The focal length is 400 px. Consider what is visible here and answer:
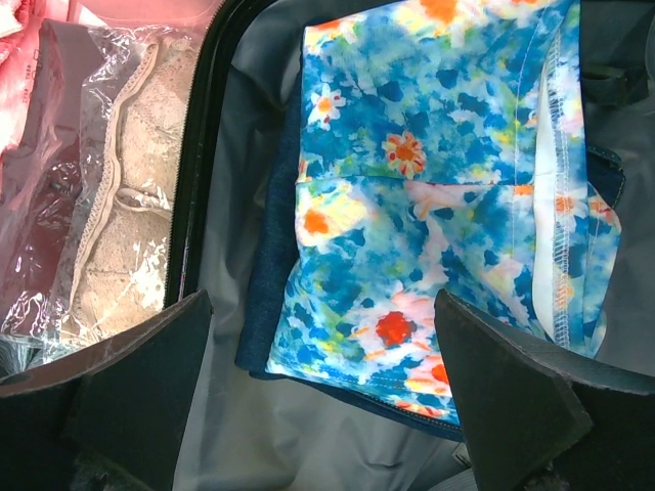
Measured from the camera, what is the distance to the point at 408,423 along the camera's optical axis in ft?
0.930

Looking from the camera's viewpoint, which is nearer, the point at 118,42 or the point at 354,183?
the point at 354,183

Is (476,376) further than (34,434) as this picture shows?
Yes

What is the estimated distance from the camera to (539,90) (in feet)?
0.726

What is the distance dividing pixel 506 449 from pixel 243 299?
206mm

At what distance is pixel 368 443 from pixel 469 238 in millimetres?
183

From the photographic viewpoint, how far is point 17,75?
381 millimetres

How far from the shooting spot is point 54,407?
0.065 m

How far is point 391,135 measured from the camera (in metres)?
0.208

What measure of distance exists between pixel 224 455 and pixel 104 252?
0.600ft

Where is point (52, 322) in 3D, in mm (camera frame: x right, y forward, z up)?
(-224, 325, -63)

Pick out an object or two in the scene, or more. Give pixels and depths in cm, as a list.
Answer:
- floral cloth (430, 153): 21.7 cm

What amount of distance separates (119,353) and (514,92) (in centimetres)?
22.4

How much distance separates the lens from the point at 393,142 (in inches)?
8.19

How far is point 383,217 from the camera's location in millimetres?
201

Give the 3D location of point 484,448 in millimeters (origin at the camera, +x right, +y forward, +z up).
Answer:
(41, 103, -53)

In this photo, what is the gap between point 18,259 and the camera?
1.078ft

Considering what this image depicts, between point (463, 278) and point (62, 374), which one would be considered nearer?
point (62, 374)
